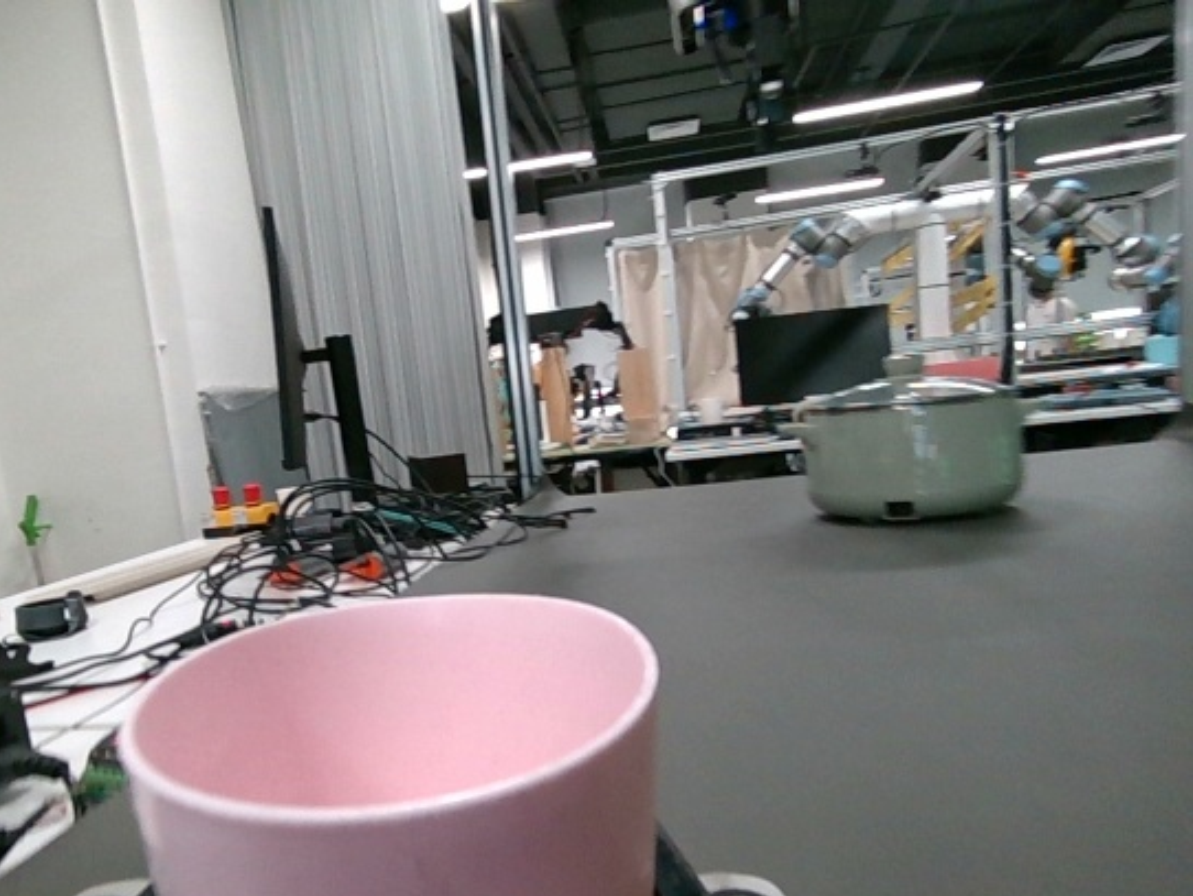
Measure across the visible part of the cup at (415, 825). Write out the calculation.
True size ~ 5.8 cm
Opposite edges: (139, 825), (652, 825)
Apparent size = 652 - 139 = 513 px
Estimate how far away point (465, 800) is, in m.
0.081
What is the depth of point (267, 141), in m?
2.846
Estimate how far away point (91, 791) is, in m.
0.472
